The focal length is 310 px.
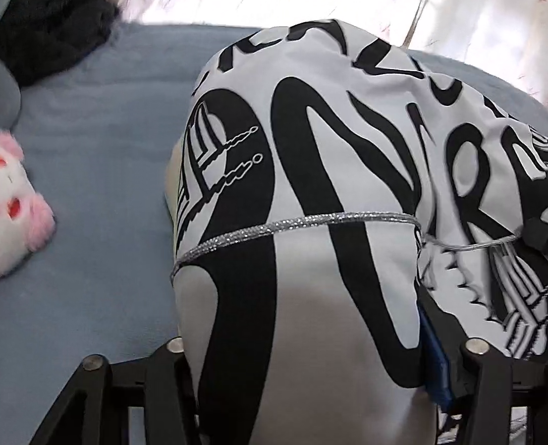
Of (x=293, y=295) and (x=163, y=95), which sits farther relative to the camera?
(x=163, y=95)

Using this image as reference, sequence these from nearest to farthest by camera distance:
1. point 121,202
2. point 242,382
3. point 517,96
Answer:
point 242,382, point 121,202, point 517,96

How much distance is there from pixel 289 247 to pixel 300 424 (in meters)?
0.044

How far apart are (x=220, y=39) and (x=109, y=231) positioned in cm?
55.6

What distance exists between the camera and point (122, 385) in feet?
0.233

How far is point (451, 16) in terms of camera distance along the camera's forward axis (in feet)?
2.217

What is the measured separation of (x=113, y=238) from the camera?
327 millimetres

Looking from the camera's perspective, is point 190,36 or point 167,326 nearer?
point 167,326

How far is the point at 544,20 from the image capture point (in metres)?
0.551

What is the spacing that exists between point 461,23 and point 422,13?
0.135m

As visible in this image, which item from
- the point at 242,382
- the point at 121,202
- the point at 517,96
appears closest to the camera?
the point at 242,382

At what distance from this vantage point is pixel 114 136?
0.428m

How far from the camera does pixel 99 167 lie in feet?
1.275

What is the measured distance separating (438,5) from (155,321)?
3.335 ft

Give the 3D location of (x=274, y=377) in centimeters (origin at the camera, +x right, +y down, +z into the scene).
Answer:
(-0.1, 3.7, 6.8)

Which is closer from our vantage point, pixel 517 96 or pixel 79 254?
pixel 79 254

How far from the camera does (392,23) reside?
2.412ft

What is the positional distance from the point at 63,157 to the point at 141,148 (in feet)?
0.451

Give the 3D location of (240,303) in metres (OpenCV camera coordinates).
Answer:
(-0.008, 0.019, 0.074)

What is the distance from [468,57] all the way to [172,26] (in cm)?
92.0

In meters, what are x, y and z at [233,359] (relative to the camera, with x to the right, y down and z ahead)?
(-0.011, 0.033, 0.071)

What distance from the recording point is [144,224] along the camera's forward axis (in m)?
0.341

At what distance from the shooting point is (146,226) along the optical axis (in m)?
0.341
